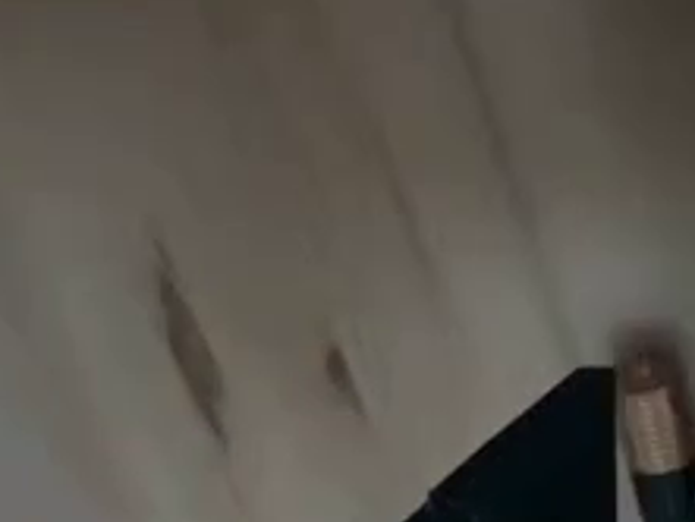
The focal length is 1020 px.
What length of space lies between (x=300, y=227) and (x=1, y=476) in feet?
0.201

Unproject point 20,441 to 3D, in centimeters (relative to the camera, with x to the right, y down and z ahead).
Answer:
(-4.4, 2.6, 16.1)

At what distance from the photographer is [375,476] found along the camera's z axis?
0.495 ft

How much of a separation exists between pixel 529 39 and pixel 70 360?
78 mm

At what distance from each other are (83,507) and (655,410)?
8.5cm

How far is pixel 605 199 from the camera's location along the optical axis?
12.6 centimetres

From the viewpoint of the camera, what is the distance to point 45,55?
0.136m

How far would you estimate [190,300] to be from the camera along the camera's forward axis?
0.479 feet

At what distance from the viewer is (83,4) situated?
13.2 cm

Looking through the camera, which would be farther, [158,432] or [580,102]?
[158,432]

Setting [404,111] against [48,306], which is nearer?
[404,111]

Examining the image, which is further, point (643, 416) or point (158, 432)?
point (158, 432)

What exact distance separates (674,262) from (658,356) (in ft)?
0.046

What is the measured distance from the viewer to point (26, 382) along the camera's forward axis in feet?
0.515

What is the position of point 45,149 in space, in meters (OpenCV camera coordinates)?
(-0.036, -0.014, 0.142)

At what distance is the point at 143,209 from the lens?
0.466ft

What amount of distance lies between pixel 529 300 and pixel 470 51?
34 millimetres

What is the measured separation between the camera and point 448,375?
0.142 metres

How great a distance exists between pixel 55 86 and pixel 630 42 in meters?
0.071

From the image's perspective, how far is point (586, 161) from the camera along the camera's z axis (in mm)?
125

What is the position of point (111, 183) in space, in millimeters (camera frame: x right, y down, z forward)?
(-29, -10, 141)
